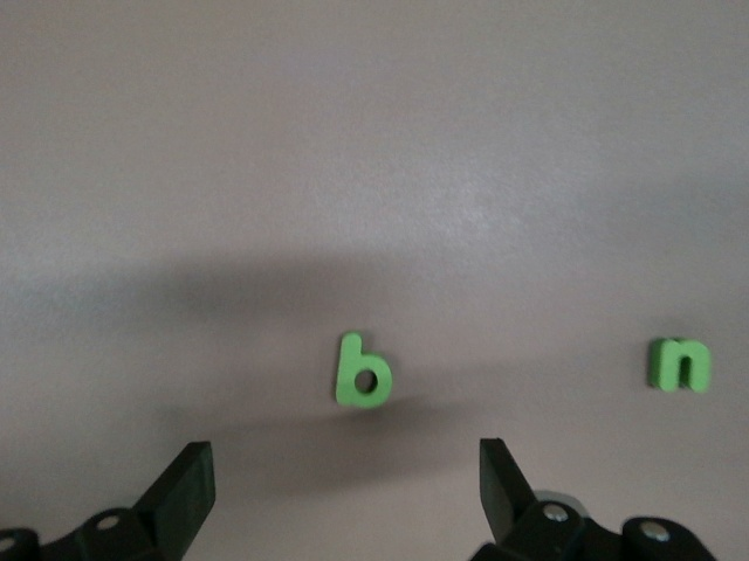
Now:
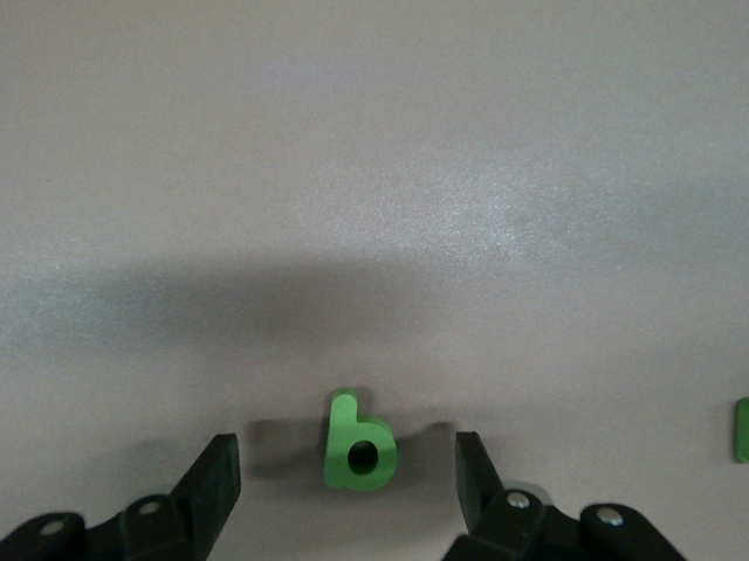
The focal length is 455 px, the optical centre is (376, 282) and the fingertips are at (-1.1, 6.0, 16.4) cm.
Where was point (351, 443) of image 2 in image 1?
[357, 370]
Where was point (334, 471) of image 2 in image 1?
[343, 392]
